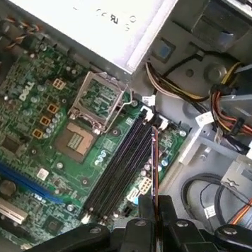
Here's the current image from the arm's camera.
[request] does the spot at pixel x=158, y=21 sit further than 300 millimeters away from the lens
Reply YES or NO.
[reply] NO
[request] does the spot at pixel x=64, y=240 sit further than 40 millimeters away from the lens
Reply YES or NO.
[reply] YES
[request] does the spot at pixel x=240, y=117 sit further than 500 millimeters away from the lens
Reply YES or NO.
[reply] NO
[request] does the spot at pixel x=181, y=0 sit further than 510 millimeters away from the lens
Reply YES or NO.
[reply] NO
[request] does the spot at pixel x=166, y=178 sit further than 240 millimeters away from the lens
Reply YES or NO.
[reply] YES
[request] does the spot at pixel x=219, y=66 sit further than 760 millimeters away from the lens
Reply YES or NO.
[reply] NO
